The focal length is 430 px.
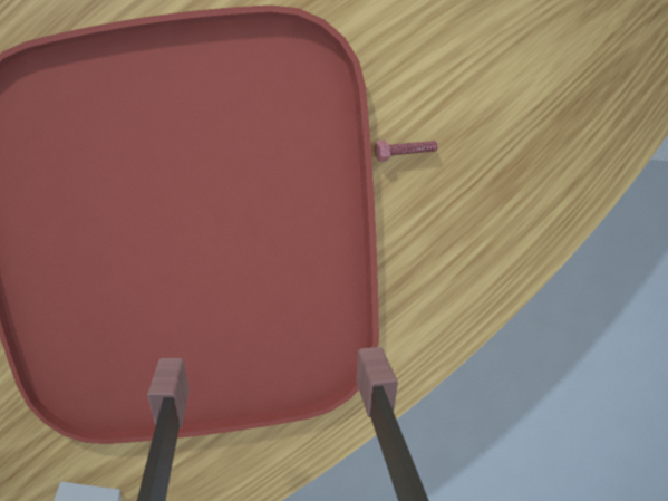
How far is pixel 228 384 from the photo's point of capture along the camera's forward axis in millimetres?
221

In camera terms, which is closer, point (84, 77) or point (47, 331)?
point (84, 77)

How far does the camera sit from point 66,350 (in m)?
0.19

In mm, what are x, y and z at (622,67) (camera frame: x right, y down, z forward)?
(223, -136, 255)

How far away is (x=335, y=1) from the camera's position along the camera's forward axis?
193mm

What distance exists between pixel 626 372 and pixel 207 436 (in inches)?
21.69

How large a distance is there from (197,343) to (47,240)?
94 millimetres

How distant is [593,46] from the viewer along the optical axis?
0.24 meters

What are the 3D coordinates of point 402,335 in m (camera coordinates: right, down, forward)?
(0.040, 0.049, 0.246)

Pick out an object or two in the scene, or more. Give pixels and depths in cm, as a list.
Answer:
- tray [176, 218]: 19.4 cm
- bolt [402, 148]: 21.3 cm

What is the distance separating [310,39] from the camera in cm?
19.1

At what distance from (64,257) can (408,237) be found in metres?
0.18

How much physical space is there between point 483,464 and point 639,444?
22.1cm

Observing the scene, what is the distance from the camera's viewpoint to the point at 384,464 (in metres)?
0.64

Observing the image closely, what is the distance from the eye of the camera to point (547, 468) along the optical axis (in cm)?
46.2

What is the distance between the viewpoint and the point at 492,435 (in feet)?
1.84
